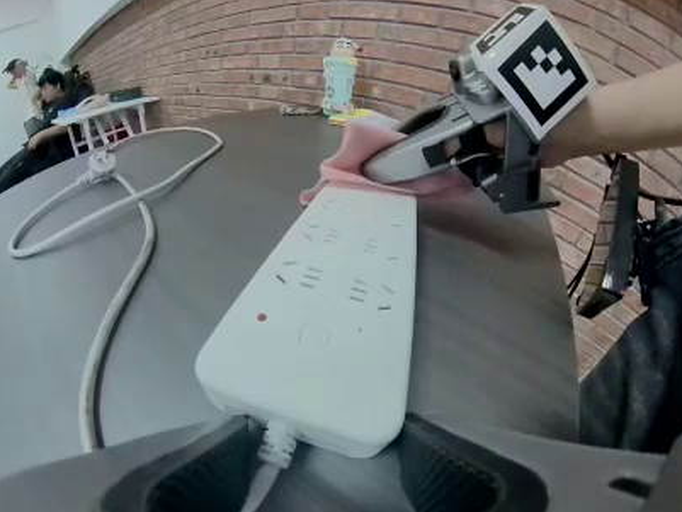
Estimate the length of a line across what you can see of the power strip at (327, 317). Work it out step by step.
Actual size ≈ 8.3 cm
Opposite edges: (233, 303), (411, 331)
Size in the image = √((411 - 233)² + (331 - 303)²) = 180 px
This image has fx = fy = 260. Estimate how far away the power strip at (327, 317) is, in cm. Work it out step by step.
Distance = focal length × actual size / size in the image = 260 × 8.3 / 180 = 12.0 cm
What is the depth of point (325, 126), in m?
0.558
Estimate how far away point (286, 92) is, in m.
0.835
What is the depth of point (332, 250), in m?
0.150
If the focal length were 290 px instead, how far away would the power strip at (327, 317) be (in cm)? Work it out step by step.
Distance = focal length × actual size / size in the image = 290 × 8.3 / 180 = 13.4 cm
